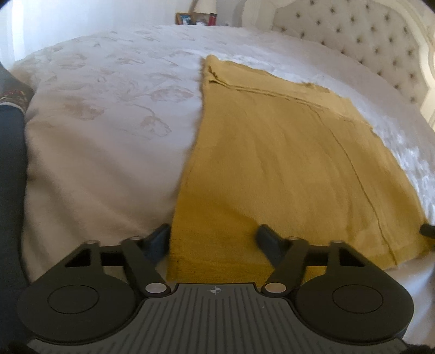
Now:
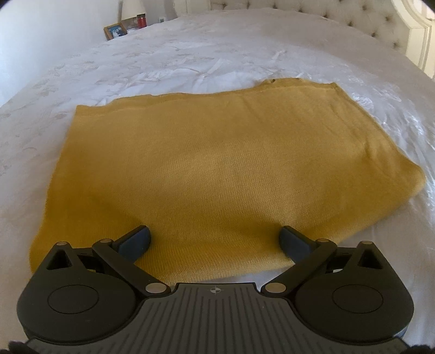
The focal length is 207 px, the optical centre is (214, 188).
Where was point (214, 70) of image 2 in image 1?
[281, 71]
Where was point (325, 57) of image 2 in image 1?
[351, 90]
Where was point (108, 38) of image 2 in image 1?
[177, 22]
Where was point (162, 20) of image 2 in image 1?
[227, 25]
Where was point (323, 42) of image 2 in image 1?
[353, 81]
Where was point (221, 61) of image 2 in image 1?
[284, 68]
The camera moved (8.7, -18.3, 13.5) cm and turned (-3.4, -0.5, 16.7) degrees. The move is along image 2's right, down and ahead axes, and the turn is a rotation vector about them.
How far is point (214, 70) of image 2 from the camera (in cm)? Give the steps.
Same point in image 1: (281, 71)
Lens distortion: too large to triangulate
Estimated depth ≈ 34.0 cm
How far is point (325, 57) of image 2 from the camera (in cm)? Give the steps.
Same point in image 1: (351, 90)
Lens distortion: too large to triangulate
Estimated depth ≈ 46.6 cm
